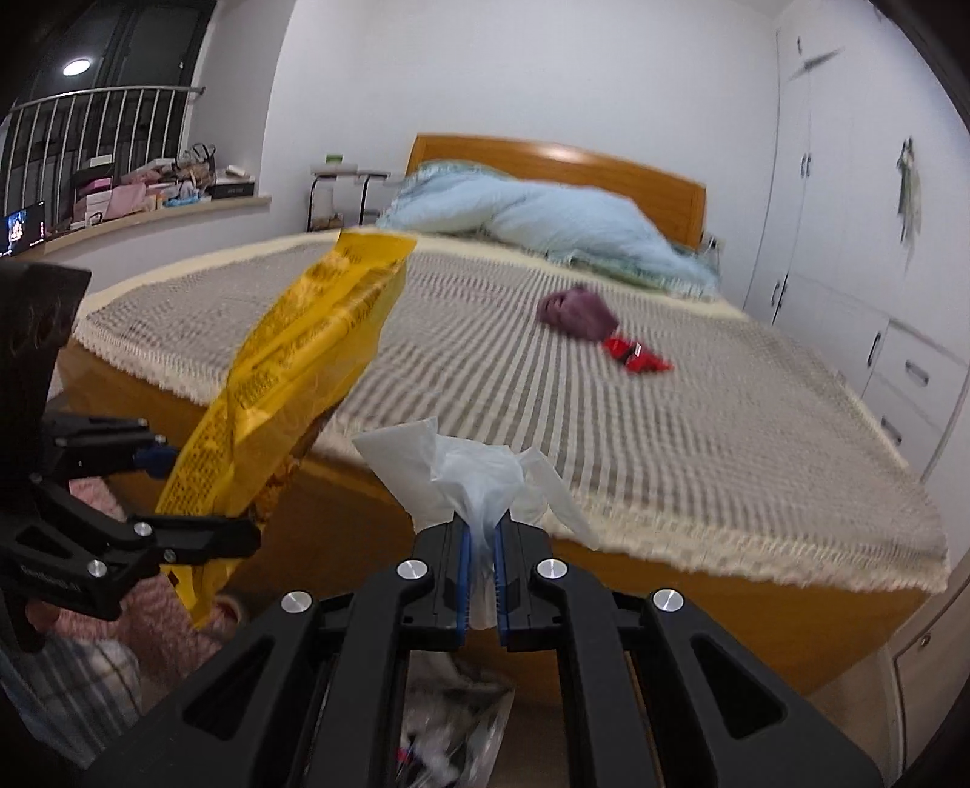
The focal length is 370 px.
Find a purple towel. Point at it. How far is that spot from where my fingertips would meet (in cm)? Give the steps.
Where the fingertips would meet: pixel (485, 505), depth ≈ 12.9 cm
Purple towel: pixel (577, 313), depth ≈ 48.1 cm
Forward = object depth − fingertip depth = 48.1 − 12.9 = 35.2 cm
Right of the fingertips ≈ 12.6 cm
Down from the fingertips ≈ -15.6 cm
Straight-line distance = √(forward² + right² + down²) = √(35.2² + 12.6² + (-15.6)²) = 40.5 cm
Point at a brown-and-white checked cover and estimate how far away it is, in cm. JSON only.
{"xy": [742, 460], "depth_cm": 27.2}
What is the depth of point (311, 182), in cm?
184.5
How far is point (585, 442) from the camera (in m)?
0.26
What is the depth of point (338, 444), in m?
0.23
